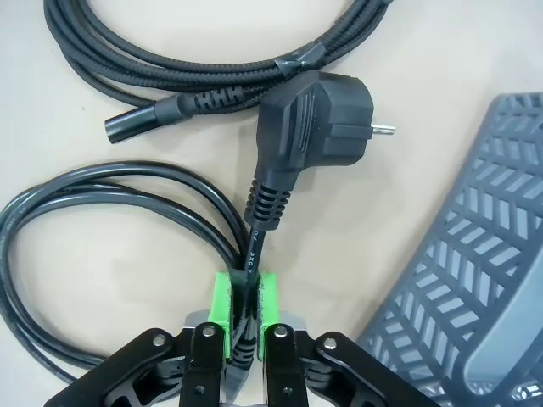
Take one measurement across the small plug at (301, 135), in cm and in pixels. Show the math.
True size ≈ 5.2 cm
Endpoints: (254, 174), (364, 85)
Apparent size = √((364 − 254)² + (174 − 85)²) = 141 px
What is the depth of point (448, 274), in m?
0.133
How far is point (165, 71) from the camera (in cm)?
11.1
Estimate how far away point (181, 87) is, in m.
0.117
